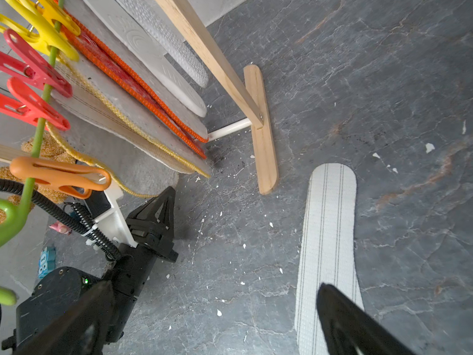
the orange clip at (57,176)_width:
20 mm
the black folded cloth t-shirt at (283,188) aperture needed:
Not in frame
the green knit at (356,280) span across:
No green knit in this image
